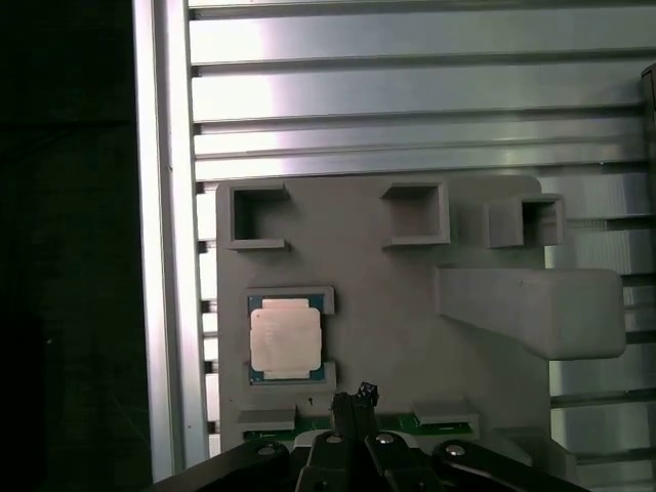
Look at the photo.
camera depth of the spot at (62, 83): 108.8cm
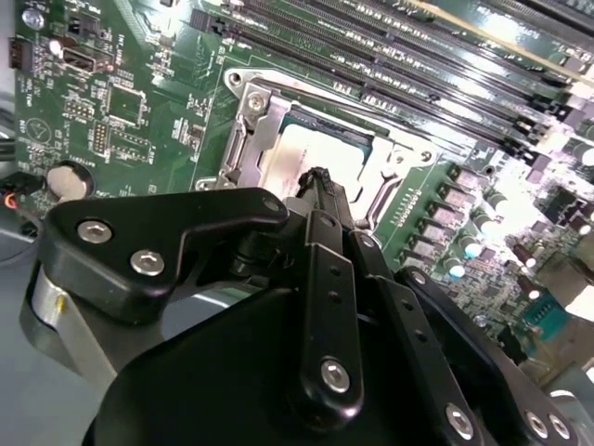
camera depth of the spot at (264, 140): 16.8cm
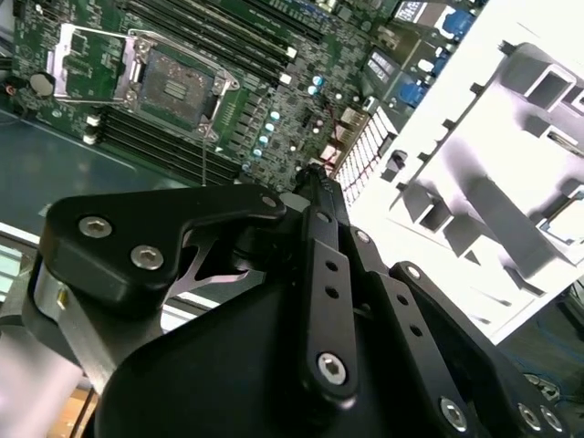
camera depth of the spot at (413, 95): 21.1cm
